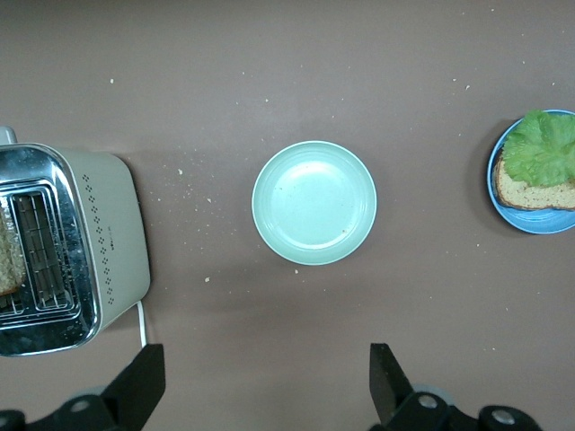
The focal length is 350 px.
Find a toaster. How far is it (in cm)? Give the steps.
Location: (70, 215)
Edge pixels: (75, 150), (75, 347)
Span in the image = 347 − 150 = 197 px
True span ≈ 24.1 cm
Depth = focal length × true span ÷ span in the image = 350 × 24.1 ÷ 197 = 42.8 cm
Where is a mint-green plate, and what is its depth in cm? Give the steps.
Location: (314, 197)
Edge pixels: (252, 202), (375, 202)
Span in the image = 375 − 252 = 123 px
True span ≈ 19.9 cm
Depth = focal length × true span ÷ span in the image = 350 × 19.9 ÷ 123 = 56.6 cm
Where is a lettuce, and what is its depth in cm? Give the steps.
Location: (540, 145)
Edge pixels: (539, 110), (539, 185)
Span in the image = 185 − 110 = 75 px
True span ≈ 11.6 cm
Depth = focal length × true span ÷ span in the image = 350 × 11.6 ÷ 75 = 54.1 cm
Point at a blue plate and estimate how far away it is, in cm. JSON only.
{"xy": [542, 222], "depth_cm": 57.5}
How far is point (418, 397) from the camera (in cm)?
10.7
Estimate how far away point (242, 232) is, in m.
0.58
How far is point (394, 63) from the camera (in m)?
0.56
